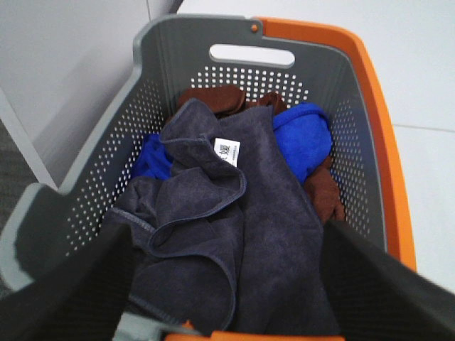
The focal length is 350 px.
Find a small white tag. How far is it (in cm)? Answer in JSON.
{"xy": [226, 150], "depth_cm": 35.6}
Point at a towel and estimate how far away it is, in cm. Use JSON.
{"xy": [234, 214], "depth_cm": 34.9}
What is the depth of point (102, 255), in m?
0.093
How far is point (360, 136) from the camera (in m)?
0.350
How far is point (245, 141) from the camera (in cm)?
43.6
